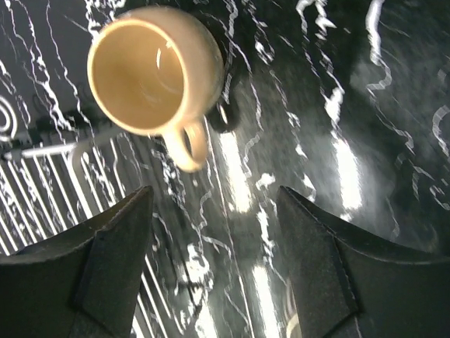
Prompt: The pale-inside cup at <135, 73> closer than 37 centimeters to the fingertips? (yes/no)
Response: yes

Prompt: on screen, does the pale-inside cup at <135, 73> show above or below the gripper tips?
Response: above

